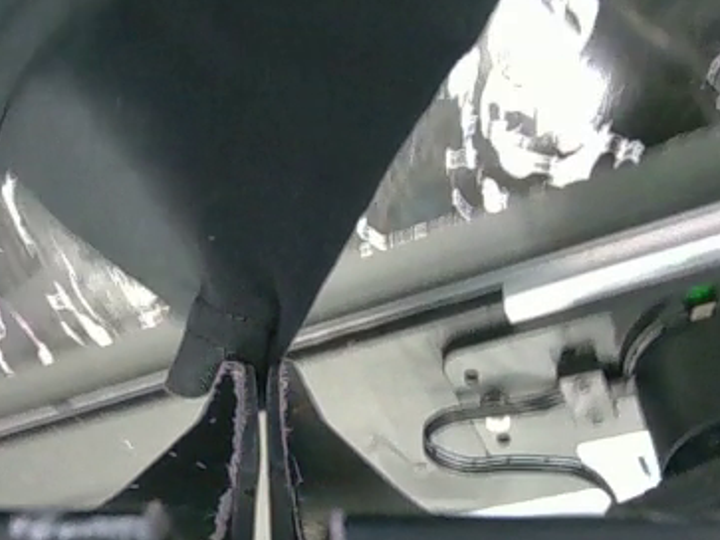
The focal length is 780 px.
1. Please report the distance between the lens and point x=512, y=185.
29.0 centimetres
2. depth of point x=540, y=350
32.6 centimetres
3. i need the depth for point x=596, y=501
37.8 centimetres
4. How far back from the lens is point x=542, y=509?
38.5 centimetres
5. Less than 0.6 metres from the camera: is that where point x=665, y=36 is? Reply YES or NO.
YES
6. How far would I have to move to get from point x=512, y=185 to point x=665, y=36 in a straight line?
6.9 centimetres
